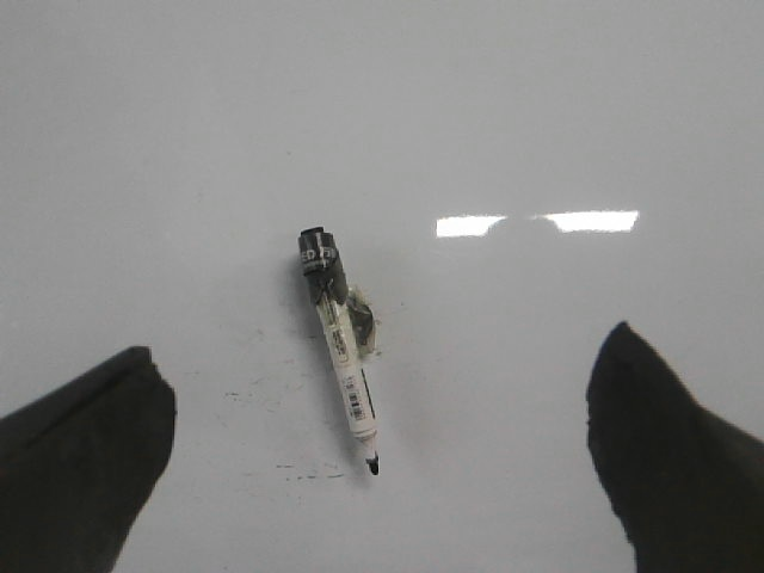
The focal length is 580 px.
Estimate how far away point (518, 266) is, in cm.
33.9
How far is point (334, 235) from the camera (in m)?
0.337
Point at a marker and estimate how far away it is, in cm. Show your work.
Position in the image: (322, 265)
Endpoints: (312, 228), (373, 474)
Size in pixels = sqrt((373 - 312)**2 + (474 - 228)**2) = 253 px
Actual size ~ 14.3 cm
Distance = focal length * actual size / size in pixels = 580 * 14.3 / 253 = 32.8 cm
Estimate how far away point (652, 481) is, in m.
0.087
